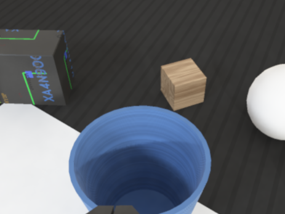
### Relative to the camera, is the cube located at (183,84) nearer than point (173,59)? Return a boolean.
True

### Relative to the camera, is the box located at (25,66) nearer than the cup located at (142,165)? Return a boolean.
False

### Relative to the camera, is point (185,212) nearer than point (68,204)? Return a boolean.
True

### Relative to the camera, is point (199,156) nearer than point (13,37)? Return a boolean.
True

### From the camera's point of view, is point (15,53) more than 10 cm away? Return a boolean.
True

